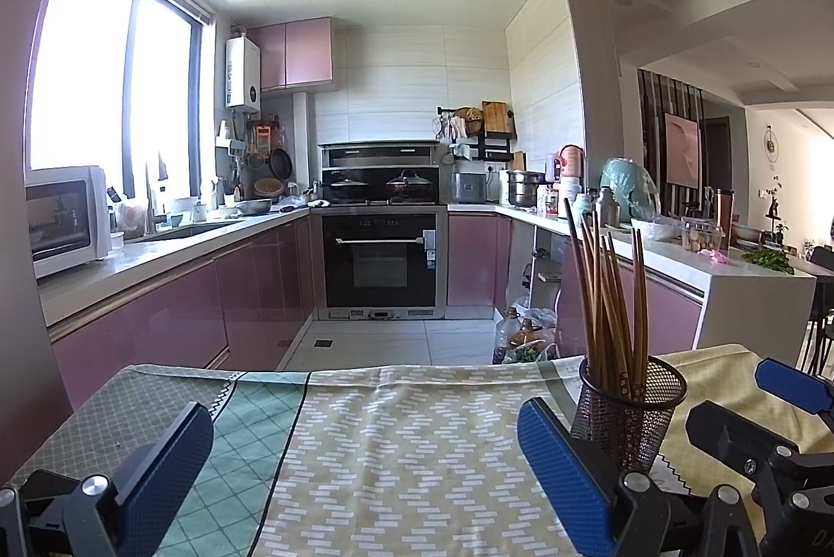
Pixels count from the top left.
### Would a 1.3 ft slot accommodate the oven at [380, 259] widthwise? Return a boolean.
False

### how far is it the microwave at [65, 198] to the oven at [380, 259]
Roughly 6.7 ft.

### Which of these is closer to the viewer: the oven at [380, 259] or the microwave at [65, 198]?
The microwave is closest.

